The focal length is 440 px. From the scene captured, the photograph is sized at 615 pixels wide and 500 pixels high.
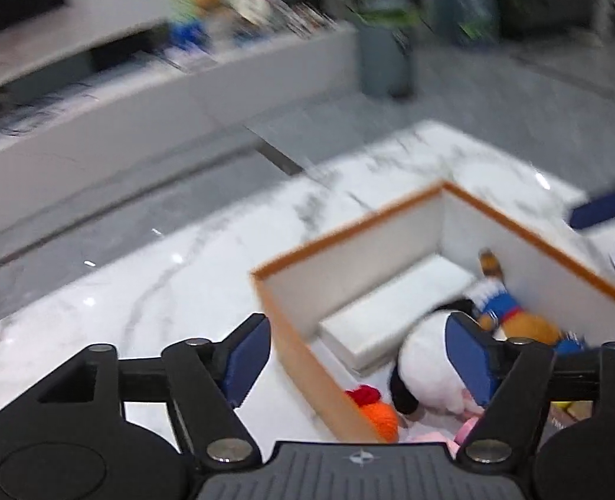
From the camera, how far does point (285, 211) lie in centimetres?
57.3

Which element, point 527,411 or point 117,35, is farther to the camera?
point 117,35

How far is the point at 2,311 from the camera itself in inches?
44.19

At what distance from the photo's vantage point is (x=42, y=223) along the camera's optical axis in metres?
1.433

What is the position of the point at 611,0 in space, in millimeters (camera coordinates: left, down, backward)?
(-2311, -1919, -2397)

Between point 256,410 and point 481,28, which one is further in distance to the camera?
point 481,28

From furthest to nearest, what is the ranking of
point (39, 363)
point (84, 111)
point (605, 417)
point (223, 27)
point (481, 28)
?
point (481, 28) > point (223, 27) > point (84, 111) > point (39, 363) > point (605, 417)

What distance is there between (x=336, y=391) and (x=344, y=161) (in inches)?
17.74

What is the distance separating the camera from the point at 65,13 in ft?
4.327

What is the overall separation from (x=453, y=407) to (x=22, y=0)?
1.735m

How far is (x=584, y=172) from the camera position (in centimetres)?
125.8

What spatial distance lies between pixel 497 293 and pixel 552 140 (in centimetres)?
137.1

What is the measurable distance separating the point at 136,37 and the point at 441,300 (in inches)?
67.41

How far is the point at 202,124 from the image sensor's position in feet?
5.403

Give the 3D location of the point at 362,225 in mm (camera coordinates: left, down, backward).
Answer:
(-46, -21, -366)

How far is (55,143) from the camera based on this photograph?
1361 millimetres

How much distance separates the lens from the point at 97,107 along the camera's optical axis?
1.386 m
